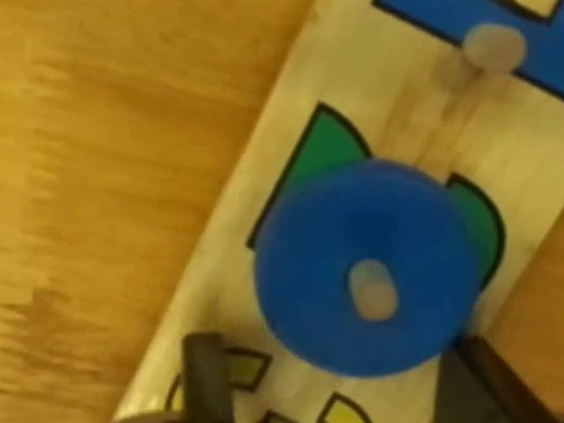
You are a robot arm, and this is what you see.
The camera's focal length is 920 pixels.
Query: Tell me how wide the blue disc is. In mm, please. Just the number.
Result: 37
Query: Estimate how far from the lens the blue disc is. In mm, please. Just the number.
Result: 153
